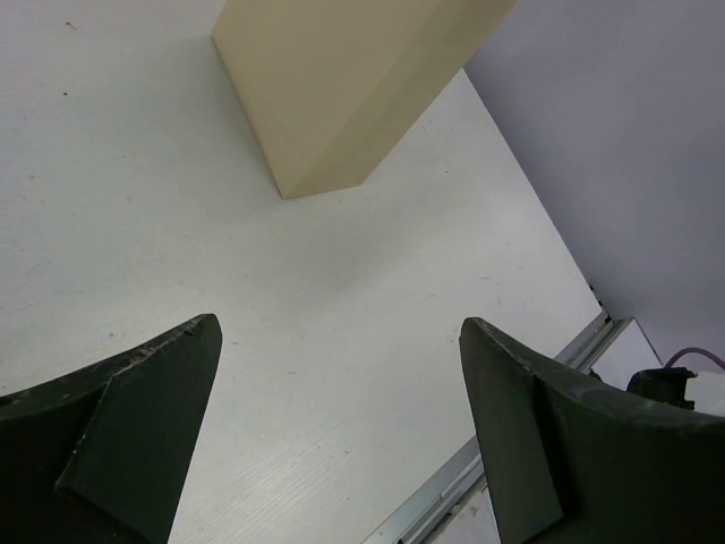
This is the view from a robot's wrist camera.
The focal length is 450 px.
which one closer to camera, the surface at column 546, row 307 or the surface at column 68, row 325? Looks like the surface at column 68, row 325.
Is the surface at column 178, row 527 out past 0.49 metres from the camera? No
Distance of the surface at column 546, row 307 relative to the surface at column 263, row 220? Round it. Looks like 0.43 metres.
